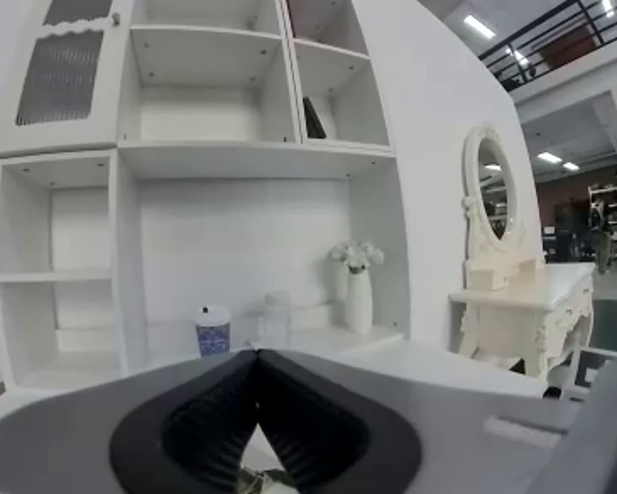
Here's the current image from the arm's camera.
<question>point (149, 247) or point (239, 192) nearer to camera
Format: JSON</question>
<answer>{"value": "point (149, 247)"}</answer>
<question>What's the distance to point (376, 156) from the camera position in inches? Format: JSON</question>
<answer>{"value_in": 26.0}</answer>
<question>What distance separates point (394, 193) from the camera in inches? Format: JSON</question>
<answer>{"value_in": 27.9}</answer>
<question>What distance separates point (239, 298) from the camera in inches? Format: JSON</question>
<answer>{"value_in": 28.8}</answer>
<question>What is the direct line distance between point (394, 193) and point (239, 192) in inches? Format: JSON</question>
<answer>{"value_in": 17.9}</answer>
